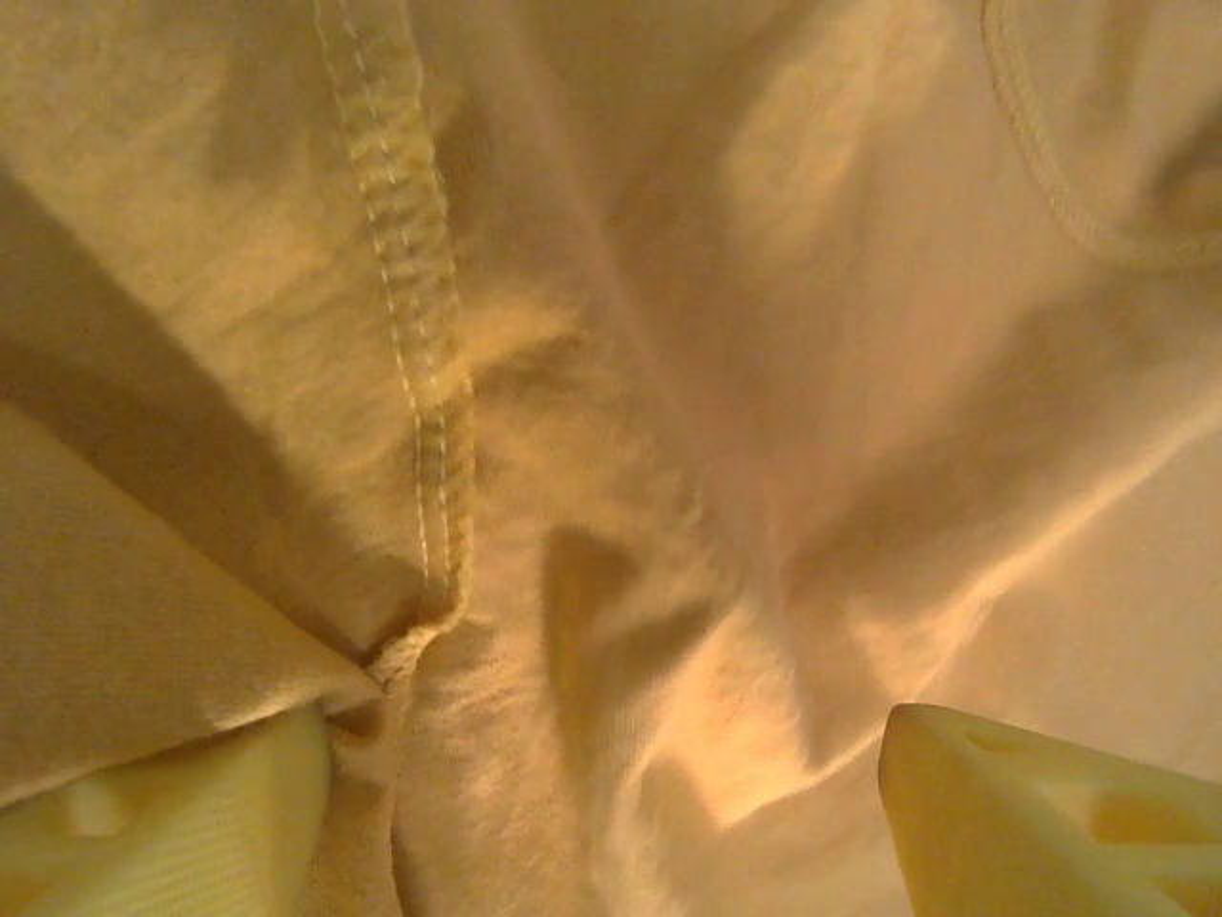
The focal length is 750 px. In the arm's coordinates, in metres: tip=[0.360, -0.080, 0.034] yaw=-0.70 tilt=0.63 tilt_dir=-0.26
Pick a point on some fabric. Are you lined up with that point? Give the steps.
Fabric: pixel (663, 390)
Where the gripper would land if lowered straight down: (528, 675)
Offset right in the picture ≈ 0.023 m
Offset up in the picture ≈ 0.041 m
Picture right, in the arm's axes = (cos(yaw), sin(yaw)) = (cos(-0.70), sin(-0.70)) = (0.765, -0.644)
Picture up, in the arm's axes = (-sin(yaw), cos(yaw)) = (0.644, 0.765)
Move = offset right × picture right + offset up × picture up = 0.023 × (0.765, -0.644) + 0.041 × (0.644, 0.765) = (0.044, 0.017) m
Goal = tip + move = (0.360, -0.080) + (0.044, 0.017) = (0.404, -0.063) m
Distance to move = √(0.044² + 0.017²) = 0.047 m
Lined up (within 0.02 m)? 0.047 ≥ 0.02, so no
